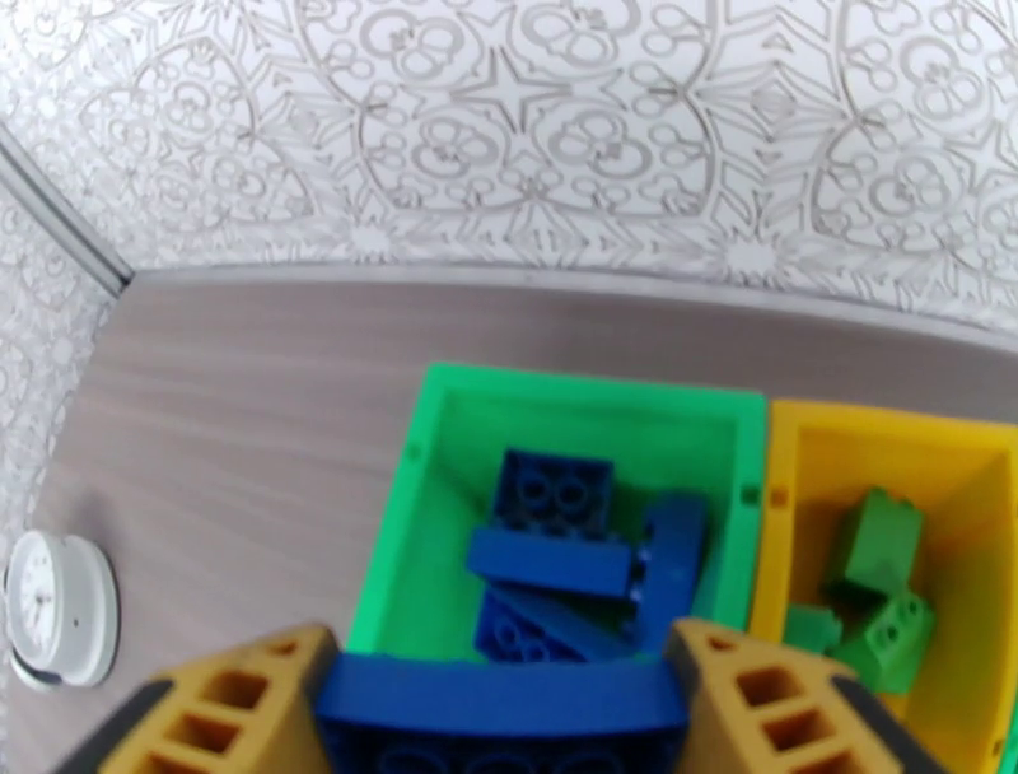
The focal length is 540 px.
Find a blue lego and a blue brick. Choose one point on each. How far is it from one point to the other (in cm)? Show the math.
Blue lego: pixel (596, 568), depth ≈ 18.9 cm
Blue brick: pixel (552, 493), depth ≈ 21.7 cm
Difference across the image ≈ 2.8 cm
Depth difference = 21.7 - 18.9 = 2.8 cm
Straight-line distance = sqrt(difference across the image^2 + depth difference^2) = sqrt(2.8^2 + 2.8^2) = 4.0 cm
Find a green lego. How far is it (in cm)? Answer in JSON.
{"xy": [874, 549], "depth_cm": 16.2}
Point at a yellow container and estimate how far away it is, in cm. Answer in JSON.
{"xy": [832, 452], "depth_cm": 16.3}
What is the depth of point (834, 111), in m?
0.172
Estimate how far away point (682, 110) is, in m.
0.203
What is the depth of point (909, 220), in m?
0.203
